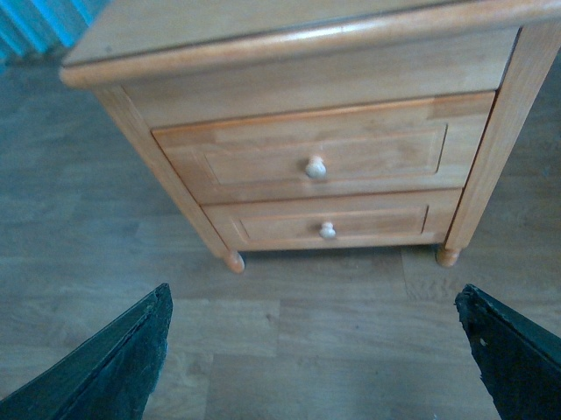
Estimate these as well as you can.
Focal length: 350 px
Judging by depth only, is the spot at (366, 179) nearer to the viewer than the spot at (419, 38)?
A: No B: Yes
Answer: A: No
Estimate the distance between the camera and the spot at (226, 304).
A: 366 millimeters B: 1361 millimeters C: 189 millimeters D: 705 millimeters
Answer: D: 705 millimeters
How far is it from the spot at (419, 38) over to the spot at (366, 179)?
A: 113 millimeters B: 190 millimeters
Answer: B: 190 millimeters
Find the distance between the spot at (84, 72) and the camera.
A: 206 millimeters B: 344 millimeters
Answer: B: 344 millimeters
